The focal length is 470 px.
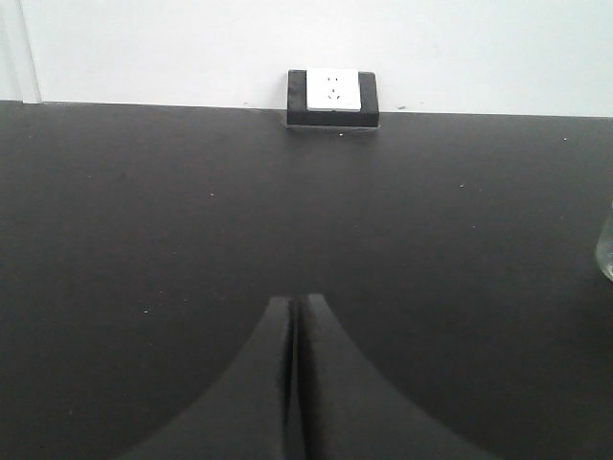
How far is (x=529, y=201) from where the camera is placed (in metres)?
0.54

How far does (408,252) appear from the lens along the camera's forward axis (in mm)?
433

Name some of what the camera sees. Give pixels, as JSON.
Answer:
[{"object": "glassware", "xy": [605, 247]}]

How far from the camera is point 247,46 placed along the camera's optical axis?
0.77 metres

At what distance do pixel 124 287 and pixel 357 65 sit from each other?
22.70 inches

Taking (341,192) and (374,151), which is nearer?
(341,192)

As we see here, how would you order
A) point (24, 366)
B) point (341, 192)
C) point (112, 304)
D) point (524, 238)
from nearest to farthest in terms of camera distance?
point (24, 366), point (112, 304), point (524, 238), point (341, 192)

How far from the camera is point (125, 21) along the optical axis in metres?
0.74

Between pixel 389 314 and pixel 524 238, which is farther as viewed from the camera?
pixel 524 238

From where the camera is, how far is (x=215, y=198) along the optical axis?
1.659 feet

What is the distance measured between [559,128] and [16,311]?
79.9 centimetres

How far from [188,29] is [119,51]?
11.8 cm

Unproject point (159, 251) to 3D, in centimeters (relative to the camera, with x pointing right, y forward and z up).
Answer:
(-11.9, 41.1, -3.7)

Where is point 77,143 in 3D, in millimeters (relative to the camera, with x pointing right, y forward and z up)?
(-288, 625, 87)

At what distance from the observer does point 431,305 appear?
368mm

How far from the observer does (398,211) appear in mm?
504

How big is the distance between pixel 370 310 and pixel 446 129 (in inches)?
18.91

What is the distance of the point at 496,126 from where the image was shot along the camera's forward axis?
77.4cm
